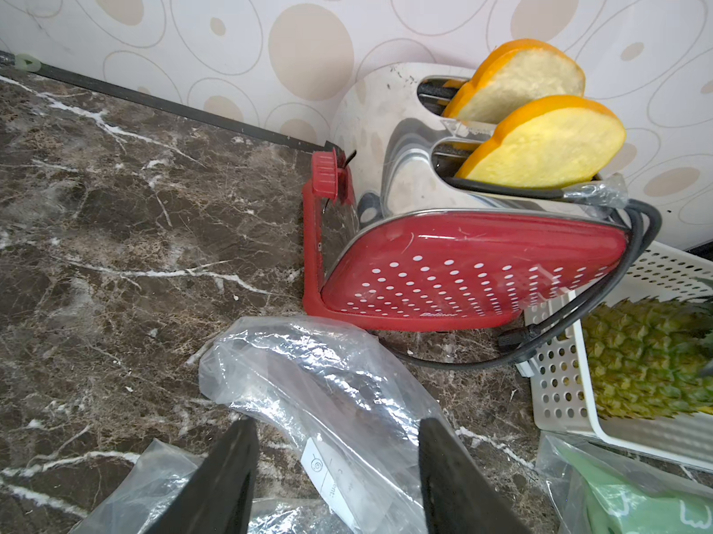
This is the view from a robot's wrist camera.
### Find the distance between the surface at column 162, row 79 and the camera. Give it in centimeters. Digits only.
39.2

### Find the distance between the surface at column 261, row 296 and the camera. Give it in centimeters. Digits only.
32.9

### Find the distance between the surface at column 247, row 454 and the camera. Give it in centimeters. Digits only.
8.4

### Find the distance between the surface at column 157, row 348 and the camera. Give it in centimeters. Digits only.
27.8

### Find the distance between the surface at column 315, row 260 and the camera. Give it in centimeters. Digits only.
31.8

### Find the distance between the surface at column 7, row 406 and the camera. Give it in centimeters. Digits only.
22.8

